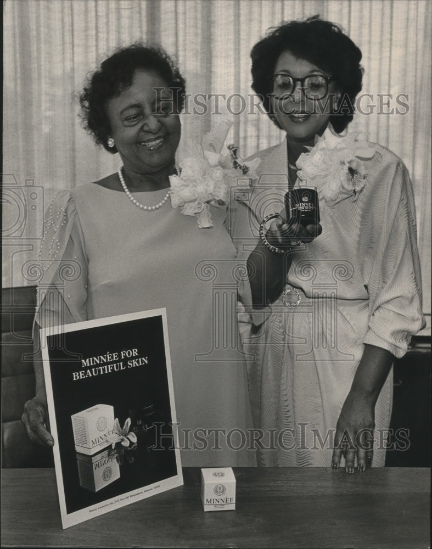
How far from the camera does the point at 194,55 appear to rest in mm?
1363

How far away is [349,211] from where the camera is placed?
134cm

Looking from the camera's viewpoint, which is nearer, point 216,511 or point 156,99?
point 216,511

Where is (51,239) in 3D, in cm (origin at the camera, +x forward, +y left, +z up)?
(132, 40, 9)

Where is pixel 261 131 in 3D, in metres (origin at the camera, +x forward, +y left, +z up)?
(1.37, -0.11, 0.36)

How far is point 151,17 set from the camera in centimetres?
135

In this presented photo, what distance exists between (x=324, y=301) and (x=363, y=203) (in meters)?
0.26

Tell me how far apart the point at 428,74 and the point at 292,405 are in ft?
3.01

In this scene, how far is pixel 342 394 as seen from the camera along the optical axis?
4.58ft

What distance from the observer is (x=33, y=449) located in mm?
1497

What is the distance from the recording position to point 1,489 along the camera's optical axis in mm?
998

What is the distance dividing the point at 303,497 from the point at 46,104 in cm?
108

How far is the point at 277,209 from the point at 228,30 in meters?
0.46

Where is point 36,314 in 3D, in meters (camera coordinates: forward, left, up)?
(1.32, 0.44, -0.10)

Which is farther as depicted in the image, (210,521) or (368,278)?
(368,278)

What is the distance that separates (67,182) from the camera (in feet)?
4.48

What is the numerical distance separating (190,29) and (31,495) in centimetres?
111

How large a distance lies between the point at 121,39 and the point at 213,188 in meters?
0.43

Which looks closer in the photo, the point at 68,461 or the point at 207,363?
the point at 68,461

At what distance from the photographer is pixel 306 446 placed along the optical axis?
1.45 metres

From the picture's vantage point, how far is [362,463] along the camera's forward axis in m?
1.15
